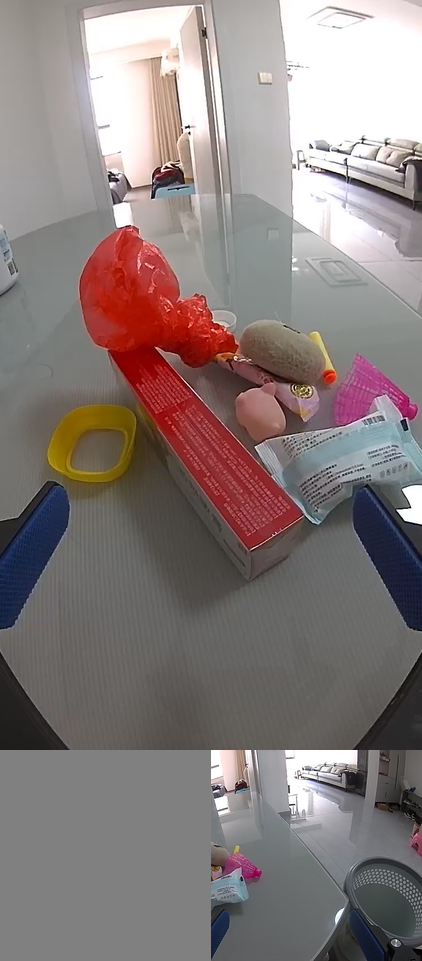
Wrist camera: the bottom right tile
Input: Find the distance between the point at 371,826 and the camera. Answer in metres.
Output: 2.348 metres.
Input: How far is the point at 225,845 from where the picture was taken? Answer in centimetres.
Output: 36.7 centimetres.
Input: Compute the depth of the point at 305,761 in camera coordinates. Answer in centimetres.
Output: 577.1 centimetres.
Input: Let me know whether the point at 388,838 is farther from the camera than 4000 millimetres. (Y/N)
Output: N.
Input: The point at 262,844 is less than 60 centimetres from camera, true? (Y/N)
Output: Y.
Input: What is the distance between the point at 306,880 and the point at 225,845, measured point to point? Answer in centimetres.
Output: 26.4 centimetres.
